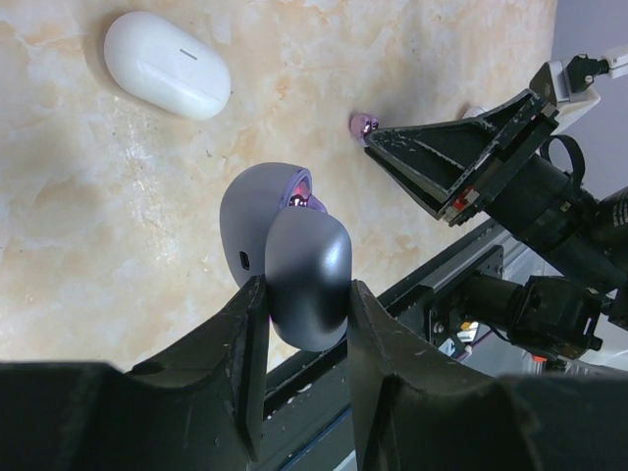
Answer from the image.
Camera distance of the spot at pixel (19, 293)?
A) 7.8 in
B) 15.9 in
A
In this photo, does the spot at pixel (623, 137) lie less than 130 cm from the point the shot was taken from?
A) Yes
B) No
A
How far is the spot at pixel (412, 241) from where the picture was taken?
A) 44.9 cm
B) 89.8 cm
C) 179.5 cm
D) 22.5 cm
A
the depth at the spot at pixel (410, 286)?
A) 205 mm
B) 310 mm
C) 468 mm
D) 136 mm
C
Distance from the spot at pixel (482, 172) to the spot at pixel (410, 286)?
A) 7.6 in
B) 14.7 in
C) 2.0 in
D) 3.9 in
A
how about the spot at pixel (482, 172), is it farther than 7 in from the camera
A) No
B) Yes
B
